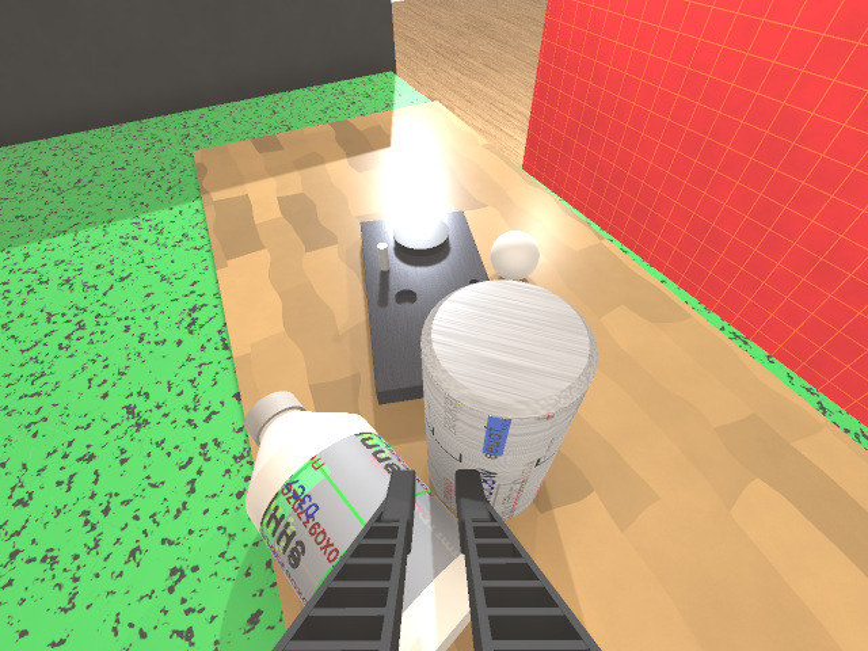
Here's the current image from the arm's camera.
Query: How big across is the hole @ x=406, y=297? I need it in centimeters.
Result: 2 cm.
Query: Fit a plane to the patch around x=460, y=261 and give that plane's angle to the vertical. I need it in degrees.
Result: 90 degrees.
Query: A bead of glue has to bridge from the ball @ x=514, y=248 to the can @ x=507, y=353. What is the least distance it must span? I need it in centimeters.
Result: 12 cm.
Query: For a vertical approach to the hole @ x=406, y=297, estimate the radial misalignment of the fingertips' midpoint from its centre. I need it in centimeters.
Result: 17 cm.
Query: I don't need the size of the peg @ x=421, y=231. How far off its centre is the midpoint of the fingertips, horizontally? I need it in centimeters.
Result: 24 cm.
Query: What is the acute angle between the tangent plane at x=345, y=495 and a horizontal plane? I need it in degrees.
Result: 2 degrees.
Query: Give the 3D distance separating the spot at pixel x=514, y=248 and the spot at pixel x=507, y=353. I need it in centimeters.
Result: 19 cm.
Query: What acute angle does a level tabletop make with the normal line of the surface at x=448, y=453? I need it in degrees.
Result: 0 degrees.
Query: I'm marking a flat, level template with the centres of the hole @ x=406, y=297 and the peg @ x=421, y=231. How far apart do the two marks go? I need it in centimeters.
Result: 7 cm.
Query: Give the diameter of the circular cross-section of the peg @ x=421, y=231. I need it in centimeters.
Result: 5 cm.
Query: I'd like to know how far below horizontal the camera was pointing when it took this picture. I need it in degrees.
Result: 49 degrees.
